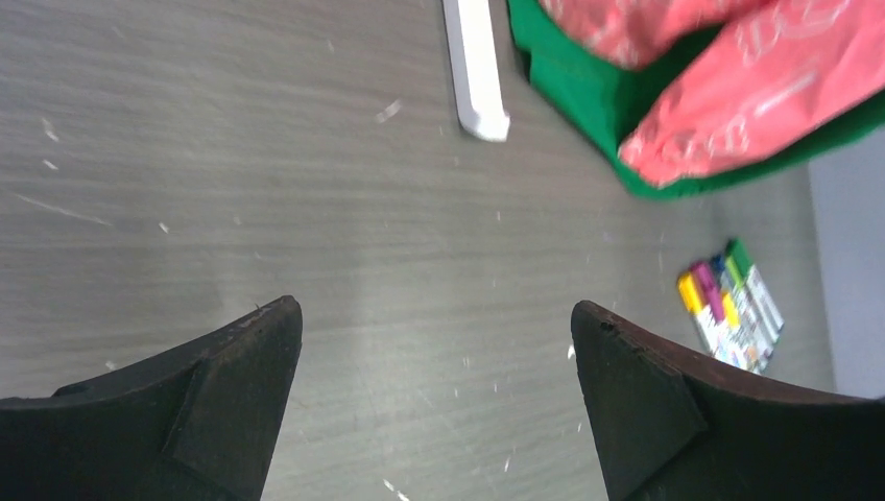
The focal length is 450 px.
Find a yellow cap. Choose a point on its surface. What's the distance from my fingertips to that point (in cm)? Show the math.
Where the fingertips would meet: pixel (434, 307), depth ≈ 14.9 cm
Yellow cap: pixel (692, 303), depth ≈ 46.3 cm
Ahead = object depth - fingertip depth = 46.3 - 14.9 = 31.4 cm
Right of the fingertips ≈ 26.1 cm
Down from the fingertips ≈ 3.4 cm
Total distance = √(ahead² + right² + down²) = √(31.4² + 26.1² + 3.4²) = 41.0 cm
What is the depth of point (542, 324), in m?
0.365
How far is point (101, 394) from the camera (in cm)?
7.0
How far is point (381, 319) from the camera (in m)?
0.296
